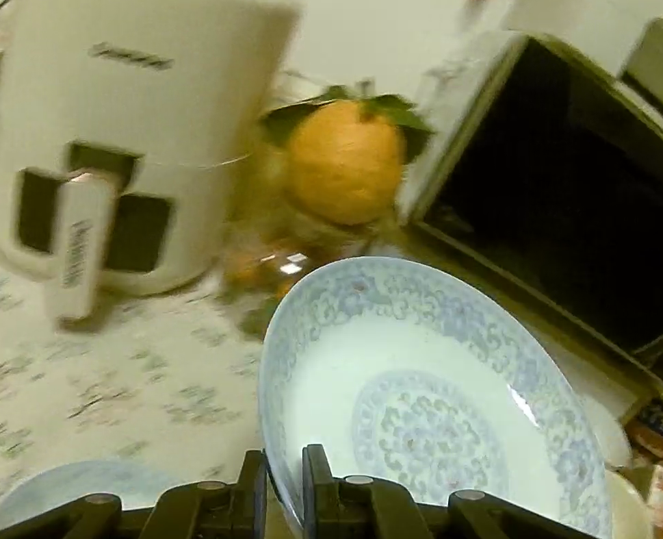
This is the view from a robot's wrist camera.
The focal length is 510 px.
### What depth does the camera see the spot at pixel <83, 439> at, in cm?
29.4

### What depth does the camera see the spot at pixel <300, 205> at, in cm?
41.0

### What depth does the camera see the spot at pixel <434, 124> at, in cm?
59.4

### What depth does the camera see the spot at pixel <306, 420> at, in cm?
17.0

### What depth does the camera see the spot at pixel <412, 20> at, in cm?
72.1

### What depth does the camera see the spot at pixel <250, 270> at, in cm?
45.4

